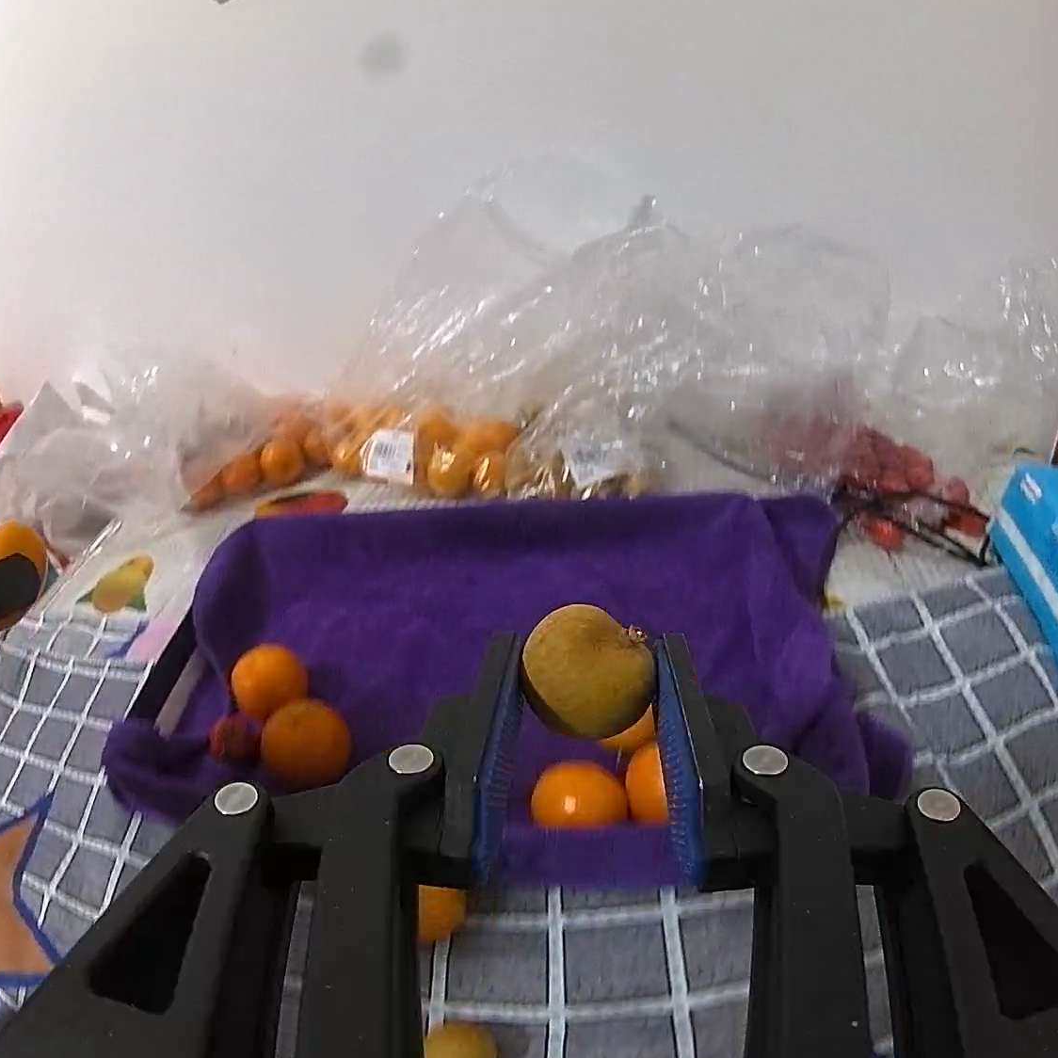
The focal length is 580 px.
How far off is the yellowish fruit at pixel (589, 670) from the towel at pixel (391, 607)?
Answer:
9.6 inches
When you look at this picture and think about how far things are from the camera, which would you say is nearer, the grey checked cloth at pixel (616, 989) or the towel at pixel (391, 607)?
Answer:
The grey checked cloth
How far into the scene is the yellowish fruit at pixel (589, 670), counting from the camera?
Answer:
4.1 inches
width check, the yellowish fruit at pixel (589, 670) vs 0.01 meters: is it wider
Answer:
Yes
